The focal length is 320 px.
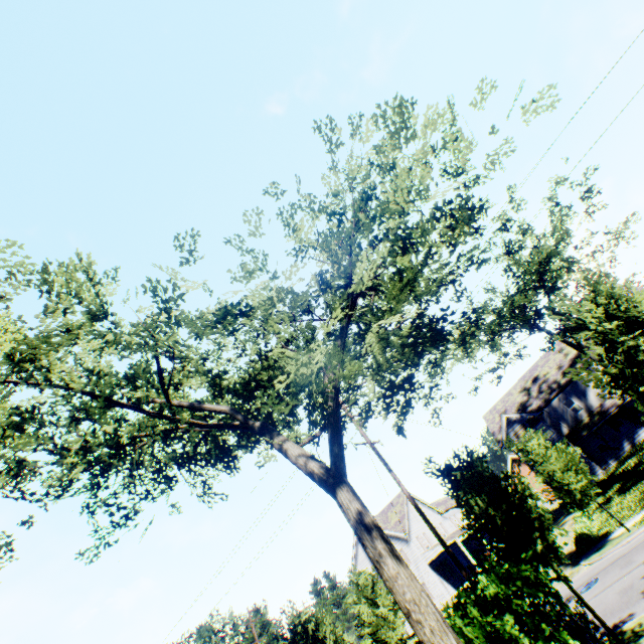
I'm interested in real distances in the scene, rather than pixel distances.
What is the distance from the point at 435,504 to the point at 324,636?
129 ft

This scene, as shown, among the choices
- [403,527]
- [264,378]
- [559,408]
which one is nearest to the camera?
[264,378]

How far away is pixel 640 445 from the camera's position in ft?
88.8

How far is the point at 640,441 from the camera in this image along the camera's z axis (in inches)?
1101

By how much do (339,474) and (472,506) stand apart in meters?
8.07

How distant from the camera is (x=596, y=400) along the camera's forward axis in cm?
3114

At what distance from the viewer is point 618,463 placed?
28.0 m

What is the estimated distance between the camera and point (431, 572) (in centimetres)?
3447

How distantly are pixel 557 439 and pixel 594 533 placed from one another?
12704 millimetres

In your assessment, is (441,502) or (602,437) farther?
(441,502)

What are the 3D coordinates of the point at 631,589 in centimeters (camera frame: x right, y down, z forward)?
(1095, 946, 1140)

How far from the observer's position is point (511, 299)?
2641 cm

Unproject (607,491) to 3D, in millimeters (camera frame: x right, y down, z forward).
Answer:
(21207, 12605, 23938)

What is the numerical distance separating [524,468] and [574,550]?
32.4 m

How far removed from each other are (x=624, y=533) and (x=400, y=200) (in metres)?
22.3

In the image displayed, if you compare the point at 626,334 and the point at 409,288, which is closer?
the point at 409,288

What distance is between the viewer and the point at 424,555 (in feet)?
115

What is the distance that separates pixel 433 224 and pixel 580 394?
36.2 metres

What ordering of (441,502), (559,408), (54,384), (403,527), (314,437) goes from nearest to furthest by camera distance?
1. (54,384)
2. (314,437)
3. (559,408)
4. (403,527)
5. (441,502)

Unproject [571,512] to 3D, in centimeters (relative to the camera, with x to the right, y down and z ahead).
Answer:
(2189, 1676, 2830)

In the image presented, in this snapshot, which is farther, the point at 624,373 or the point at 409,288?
the point at 624,373

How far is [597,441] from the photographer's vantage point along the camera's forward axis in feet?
100

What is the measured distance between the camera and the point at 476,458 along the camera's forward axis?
11.8 m
